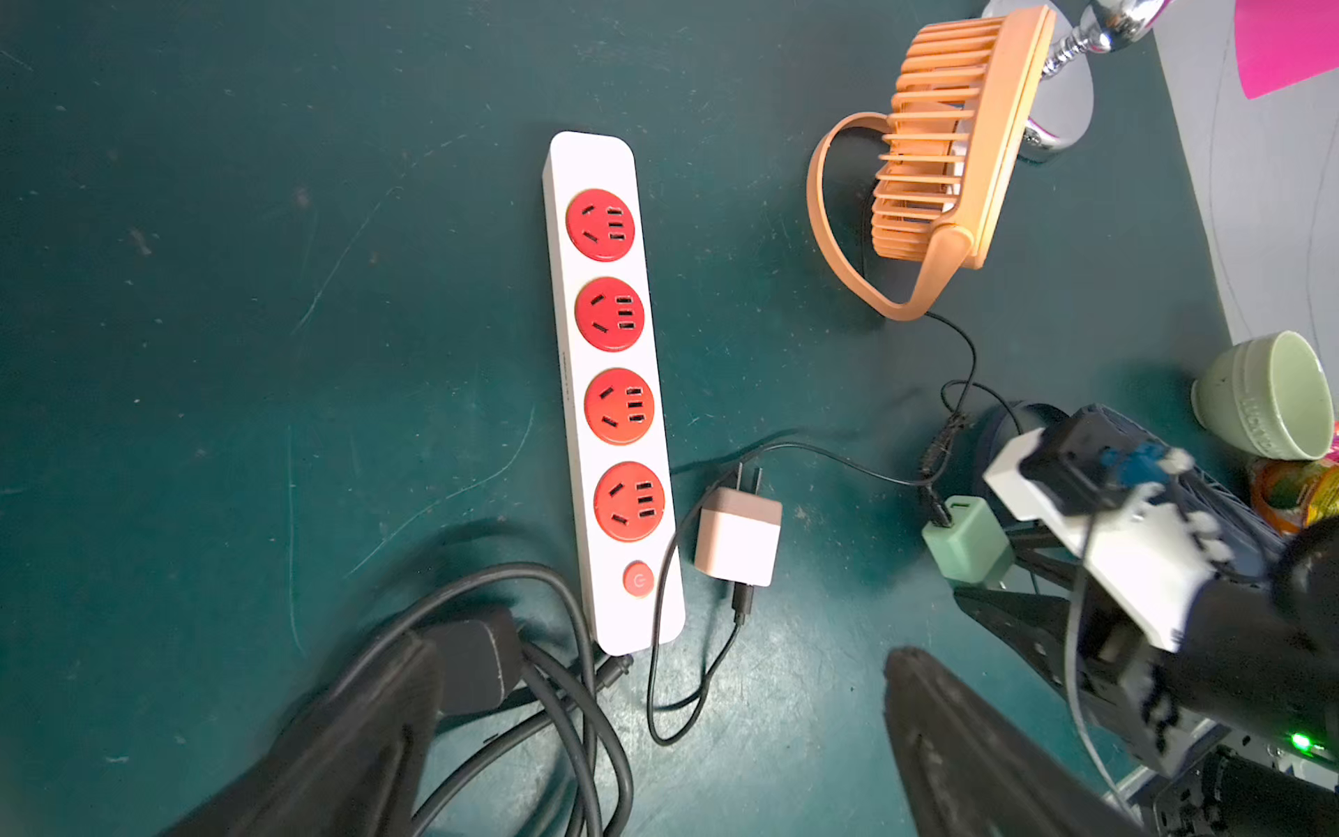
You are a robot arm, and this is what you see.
I'm curious how wide the cream power strip is. Answer in a sentence.
Width-wise, the cream power strip comes in at 49 mm.

How far from the camera would you say the pink adapter at x=739, y=536 is? Answer in a sentence.
The distance between the lens and the pink adapter at x=739, y=536 is 252 mm.

The cream power strip vs the green adapter at x=967, y=540, which is nearer the lens? Answer in a sentence.
Of the cream power strip and the green adapter at x=967, y=540, the lower depth value goes to the cream power strip.

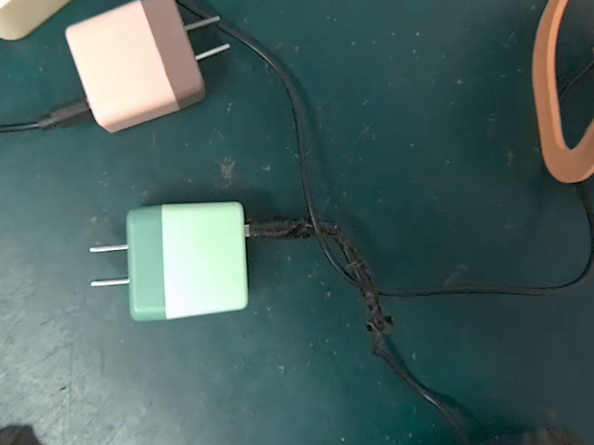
I'm curious how wide the pink plug at x=134, y=65 is. Answer in a sentence.
Width-wise, the pink plug at x=134, y=65 comes in at 44 mm.

How far from the camera would you say the green plug at x=187, y=260 is? Answer in a sentence.
The distance between the lens and the green plug at x=187, y=260 is 196 mm.

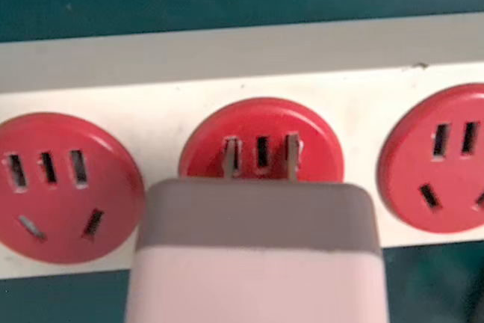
I'm curious how wide the grey cap is. Answer in a sentence.
Width-wise, the grey cap comes in at 11 mm.

How far from the camera would you say the long cream-coloured power strip is? Answer in a sentence.
The distance between the lens and the long cream-coloured power strip is 103 mm.

